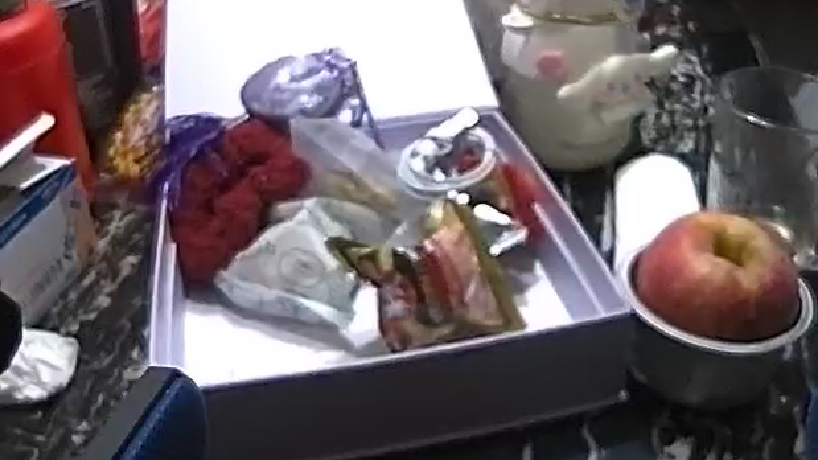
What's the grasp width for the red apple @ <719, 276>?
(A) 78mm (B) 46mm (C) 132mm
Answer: (A)
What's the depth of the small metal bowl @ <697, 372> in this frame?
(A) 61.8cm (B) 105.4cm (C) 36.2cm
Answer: (C)
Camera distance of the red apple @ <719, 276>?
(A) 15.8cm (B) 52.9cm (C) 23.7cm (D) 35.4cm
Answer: (D)
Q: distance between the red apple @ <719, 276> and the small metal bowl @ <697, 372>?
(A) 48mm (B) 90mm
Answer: (A)
